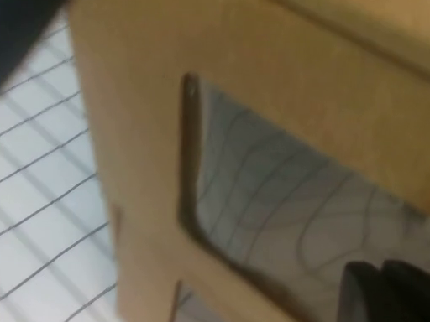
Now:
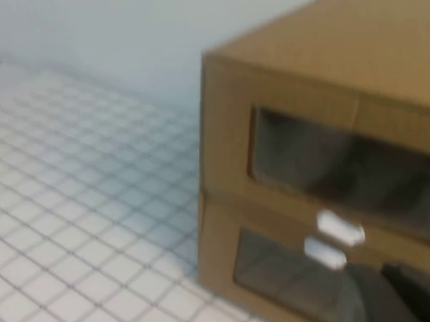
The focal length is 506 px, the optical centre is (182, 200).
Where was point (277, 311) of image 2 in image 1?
out of view
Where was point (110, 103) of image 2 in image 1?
out of view
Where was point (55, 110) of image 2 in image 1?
out of view
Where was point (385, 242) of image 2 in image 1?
out of view
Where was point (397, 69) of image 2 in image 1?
out of view
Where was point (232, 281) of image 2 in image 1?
out of view
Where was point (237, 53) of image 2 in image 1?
out of view
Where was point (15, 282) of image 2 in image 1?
out of view
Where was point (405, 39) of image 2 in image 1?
out of view
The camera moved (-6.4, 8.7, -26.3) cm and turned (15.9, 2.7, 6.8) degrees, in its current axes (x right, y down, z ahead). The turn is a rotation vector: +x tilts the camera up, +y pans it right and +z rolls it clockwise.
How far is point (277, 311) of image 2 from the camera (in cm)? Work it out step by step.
Match in image 1: out of view, so can't triangulate
Depth ≈ 52.2 cm
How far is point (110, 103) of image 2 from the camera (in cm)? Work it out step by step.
Match in image 1: out of view, so can't triangulate
Depth ≈ 102.4 cm
